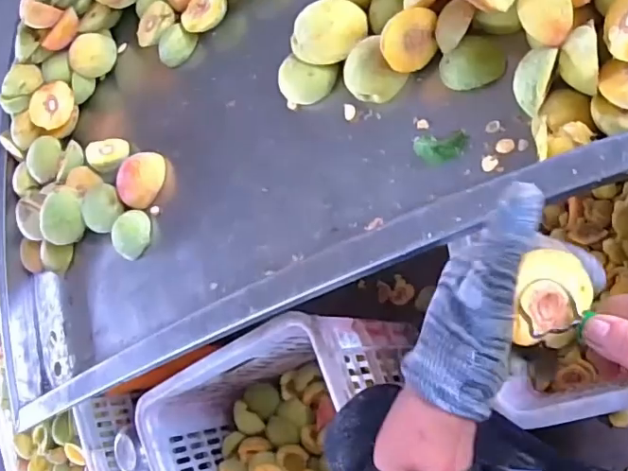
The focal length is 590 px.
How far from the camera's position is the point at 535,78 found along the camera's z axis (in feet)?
1.259

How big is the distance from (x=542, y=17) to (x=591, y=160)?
0.357 ft

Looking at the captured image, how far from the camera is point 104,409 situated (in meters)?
0.935

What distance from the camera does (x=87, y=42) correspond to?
72.4cm

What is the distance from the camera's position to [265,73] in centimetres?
60.6

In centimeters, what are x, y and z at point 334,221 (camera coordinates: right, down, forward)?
(1.8, -1.2, 51.3)

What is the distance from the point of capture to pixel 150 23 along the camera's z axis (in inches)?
27.25

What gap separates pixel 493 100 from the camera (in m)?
0.453

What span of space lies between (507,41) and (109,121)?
53.8 centimetres

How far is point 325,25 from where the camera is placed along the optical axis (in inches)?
19.83

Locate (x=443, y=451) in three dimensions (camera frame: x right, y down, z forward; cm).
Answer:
(6.6, 11.5, 29.0)

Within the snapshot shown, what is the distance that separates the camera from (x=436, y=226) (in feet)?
1.315

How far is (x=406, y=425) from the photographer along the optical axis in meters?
0.293

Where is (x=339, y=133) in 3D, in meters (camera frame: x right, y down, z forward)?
(0.020, -0.092, 0.528)
